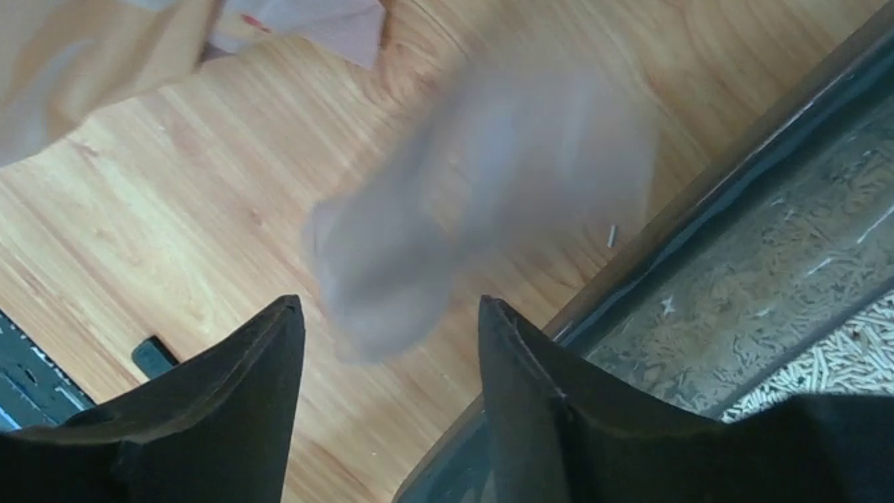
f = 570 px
> Horizontal alignment with the pale pink printed plastic bag near (12, 25) requires moving which way, left or right? Use a full sentence.
To grasp the pale pink printed plastic bag near (12, 25), the jaws have to slide left.
> Tool tip moves 3.6 inches along its heading. Still short of the pale pink printed plastic bag near (12, 25) afterwards? Reply YES or NO.
NO.
